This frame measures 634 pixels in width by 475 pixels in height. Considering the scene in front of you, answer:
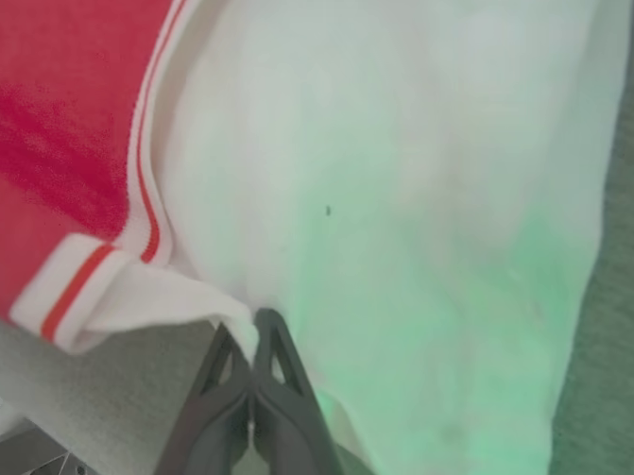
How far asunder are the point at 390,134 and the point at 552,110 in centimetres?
3.6

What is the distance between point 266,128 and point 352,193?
0.030 m

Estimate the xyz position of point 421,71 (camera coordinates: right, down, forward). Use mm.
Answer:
(25, -41, 125)

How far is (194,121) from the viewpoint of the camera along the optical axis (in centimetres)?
13.8

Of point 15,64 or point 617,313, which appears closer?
point 617,313

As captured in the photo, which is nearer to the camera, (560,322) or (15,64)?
(560,322)

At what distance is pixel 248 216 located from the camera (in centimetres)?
13.1

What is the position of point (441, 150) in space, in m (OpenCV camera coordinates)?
(0.030, -0.021, 0.122)

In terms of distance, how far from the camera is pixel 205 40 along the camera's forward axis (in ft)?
0.451

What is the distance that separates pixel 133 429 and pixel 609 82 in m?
0.164

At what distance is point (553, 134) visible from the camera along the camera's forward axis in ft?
0.390

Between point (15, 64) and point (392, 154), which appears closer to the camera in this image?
point (392, 154)

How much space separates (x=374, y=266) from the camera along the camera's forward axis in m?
0.125

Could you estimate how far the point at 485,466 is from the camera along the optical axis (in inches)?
4.70

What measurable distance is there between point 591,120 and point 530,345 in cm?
5.3

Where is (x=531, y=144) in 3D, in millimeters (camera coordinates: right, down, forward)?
(49, -21, 119)

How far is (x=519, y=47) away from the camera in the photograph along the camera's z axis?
120mm

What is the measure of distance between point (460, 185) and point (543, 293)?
0.105 ft

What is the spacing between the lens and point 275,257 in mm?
126

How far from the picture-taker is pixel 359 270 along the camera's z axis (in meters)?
0.125
